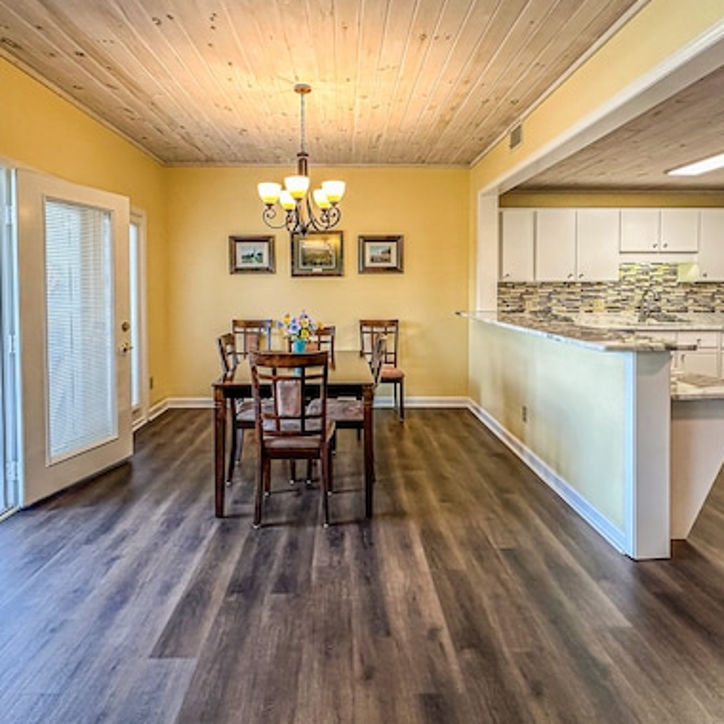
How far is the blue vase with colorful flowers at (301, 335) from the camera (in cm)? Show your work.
Edges: (300, 312), (300, 353)
Actual span ≈ 29.5 cm
Span in pixels = 353 - 312 = 41 px
Focal length ≈ 520 px
Depth = focal length · actual span / span in pixels = 520 · 29.5 / 41 = 374.1 cm
